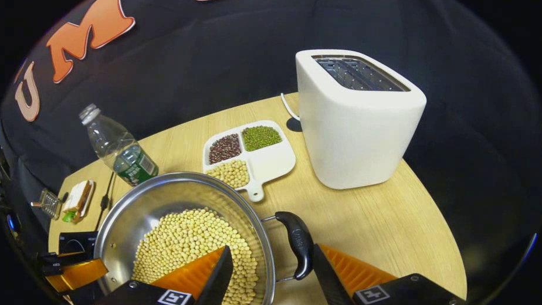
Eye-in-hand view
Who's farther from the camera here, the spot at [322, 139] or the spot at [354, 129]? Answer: spot at [322, 139]
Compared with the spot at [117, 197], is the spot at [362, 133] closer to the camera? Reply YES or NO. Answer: YES
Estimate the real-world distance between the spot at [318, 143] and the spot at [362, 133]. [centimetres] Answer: 6.4
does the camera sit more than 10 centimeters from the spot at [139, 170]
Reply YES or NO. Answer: YES
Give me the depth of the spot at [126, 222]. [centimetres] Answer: 20.0
